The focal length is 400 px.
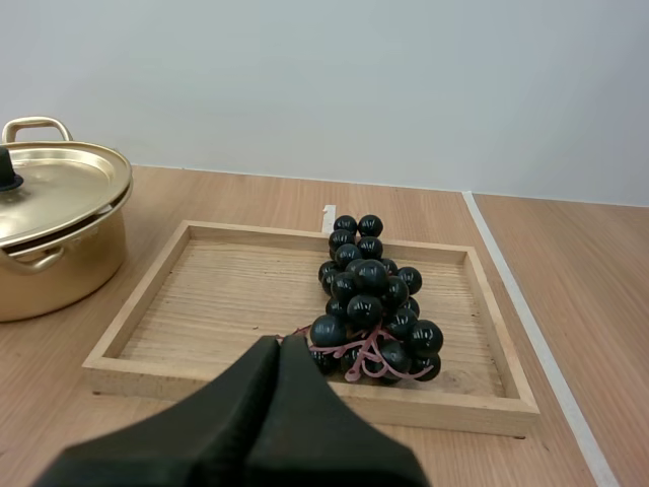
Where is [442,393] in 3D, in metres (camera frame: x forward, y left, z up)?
(0.244, -0.072, -0.091)

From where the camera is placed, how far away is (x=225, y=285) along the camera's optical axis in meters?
0.310

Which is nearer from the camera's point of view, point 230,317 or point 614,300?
point 230,317

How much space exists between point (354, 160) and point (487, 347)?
272 mm

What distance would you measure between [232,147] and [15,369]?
12.14 inches

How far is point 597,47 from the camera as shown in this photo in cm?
38.4

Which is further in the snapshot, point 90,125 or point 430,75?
point 90,125

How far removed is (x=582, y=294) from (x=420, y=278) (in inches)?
6.62

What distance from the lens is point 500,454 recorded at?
222 millimetres

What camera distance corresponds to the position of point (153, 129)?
462mm

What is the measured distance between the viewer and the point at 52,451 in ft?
0.687

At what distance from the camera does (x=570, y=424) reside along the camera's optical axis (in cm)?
24.0

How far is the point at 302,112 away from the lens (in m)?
0.439

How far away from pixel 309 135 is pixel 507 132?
0.222 metres

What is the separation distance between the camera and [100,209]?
26.9 cm

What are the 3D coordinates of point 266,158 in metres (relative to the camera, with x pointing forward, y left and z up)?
(0.475, 0.074, 0.106)

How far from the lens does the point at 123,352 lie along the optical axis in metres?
0.252

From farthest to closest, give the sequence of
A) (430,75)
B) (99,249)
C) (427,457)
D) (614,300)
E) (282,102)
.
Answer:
(282,102) → (430,75) → (614,300) → (99,249) → (427,457)

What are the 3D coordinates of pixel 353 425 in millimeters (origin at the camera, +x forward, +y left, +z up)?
(64, -4, -29)

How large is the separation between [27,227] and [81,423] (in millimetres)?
126

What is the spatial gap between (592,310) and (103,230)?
15.33 inches

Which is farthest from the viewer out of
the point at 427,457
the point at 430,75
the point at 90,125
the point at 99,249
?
the point at 90,125
